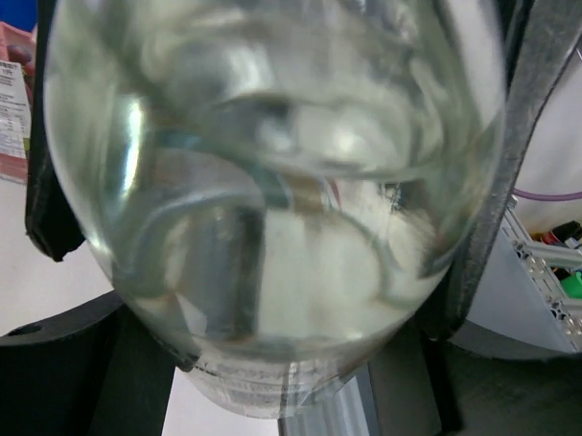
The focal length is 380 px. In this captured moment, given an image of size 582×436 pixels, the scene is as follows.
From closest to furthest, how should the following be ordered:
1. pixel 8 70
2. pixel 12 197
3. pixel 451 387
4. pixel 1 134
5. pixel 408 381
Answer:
pixel 451 387 < pixel 408 381 < pixel 8 70 < pixel 1 134 < pixel 12 197

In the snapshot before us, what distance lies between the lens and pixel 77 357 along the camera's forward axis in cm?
6.6

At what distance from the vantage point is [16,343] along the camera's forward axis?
6.0cm

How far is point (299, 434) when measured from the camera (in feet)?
1.155

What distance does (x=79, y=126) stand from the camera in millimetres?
67

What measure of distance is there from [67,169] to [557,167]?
45.21 inches

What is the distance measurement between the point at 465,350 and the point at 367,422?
1.245ft

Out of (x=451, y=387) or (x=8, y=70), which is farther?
(x=8, y=70)

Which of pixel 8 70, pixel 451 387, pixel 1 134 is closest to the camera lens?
pixel 451 387

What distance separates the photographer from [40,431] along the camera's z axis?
0.062 meters

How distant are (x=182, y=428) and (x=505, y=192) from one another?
341 mm

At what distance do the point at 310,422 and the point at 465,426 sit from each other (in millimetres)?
344

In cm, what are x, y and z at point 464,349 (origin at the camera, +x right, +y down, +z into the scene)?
(2.9, 2.2, 6.3)

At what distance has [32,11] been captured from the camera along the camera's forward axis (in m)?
0.279

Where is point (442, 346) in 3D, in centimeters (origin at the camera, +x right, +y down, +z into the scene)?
(2.9, 2.4, 7.1)

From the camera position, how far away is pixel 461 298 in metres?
0.071

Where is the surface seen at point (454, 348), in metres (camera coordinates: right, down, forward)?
(0.028, 0.023, 0.064)

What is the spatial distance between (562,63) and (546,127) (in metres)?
0.988

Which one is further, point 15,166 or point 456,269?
point 15,166

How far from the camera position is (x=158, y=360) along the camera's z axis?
0.108 m

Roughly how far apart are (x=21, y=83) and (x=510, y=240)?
2.590 ft

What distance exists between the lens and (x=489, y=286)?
24.15 inches

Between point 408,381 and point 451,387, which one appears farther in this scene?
point 408,381
